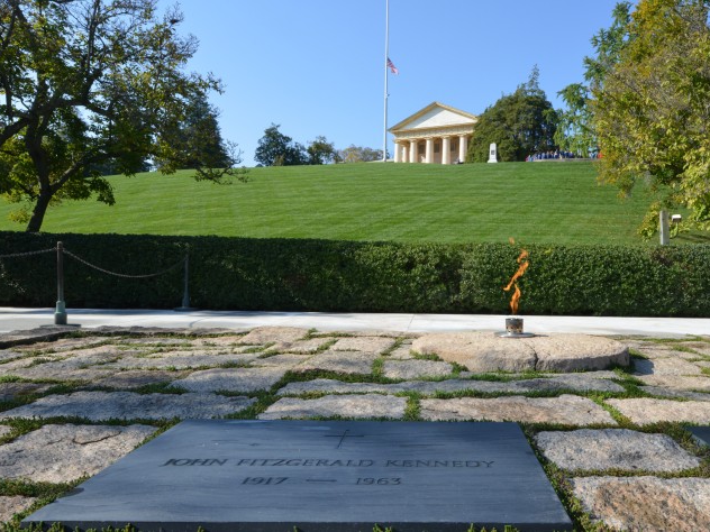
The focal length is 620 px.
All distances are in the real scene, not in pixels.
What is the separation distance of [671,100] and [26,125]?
15.1m

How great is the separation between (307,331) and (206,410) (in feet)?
14.3

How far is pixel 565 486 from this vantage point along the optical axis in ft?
8.98

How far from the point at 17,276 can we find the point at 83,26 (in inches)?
232

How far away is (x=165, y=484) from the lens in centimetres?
257

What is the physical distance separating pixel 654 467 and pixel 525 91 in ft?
240

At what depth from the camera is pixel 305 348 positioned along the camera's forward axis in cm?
717

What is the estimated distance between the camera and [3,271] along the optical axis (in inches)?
510

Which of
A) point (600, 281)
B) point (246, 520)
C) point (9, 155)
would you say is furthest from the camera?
point (9, 155)

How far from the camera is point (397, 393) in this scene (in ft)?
15.3

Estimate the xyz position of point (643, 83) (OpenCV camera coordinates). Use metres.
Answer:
(7.33, -4.64, 15.87)

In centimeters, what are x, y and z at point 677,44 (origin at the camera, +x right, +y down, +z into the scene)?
(812, -558, 1569)

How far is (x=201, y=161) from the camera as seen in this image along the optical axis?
51.5ft

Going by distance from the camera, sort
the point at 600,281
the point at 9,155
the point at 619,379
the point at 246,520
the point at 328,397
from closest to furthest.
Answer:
the point at 246,520 < the point at 328,397 < the point at 619,379 < the point at 600,281 < the point at 9,155

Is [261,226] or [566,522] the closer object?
[566,522]

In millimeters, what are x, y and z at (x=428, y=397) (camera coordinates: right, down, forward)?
(534, 958, 4527)

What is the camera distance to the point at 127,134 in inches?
564

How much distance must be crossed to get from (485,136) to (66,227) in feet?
164

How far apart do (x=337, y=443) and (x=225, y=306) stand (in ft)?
33.8

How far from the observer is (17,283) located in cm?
1298

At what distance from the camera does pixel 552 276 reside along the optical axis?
40.5 ft

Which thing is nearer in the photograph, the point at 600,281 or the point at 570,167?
the point at 600,281
